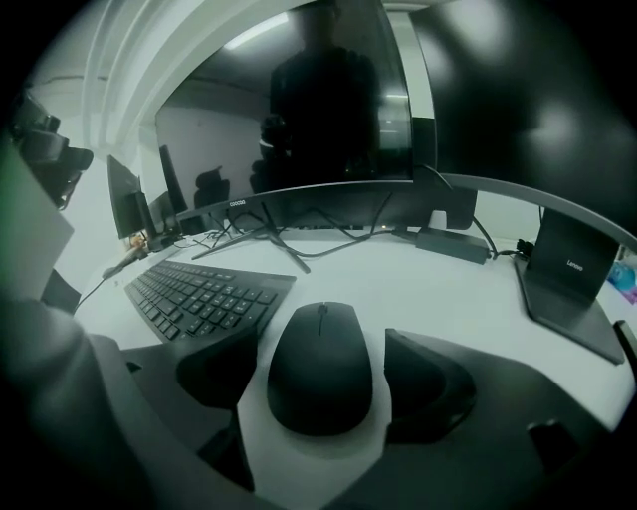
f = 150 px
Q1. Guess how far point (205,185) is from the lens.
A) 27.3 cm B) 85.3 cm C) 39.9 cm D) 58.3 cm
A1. A

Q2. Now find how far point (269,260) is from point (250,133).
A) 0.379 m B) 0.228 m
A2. B

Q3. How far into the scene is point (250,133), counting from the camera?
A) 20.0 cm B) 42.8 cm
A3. A

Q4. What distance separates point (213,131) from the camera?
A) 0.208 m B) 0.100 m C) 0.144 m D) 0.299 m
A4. A

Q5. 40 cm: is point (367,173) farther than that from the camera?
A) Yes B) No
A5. B

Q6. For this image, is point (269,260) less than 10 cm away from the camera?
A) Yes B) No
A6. B

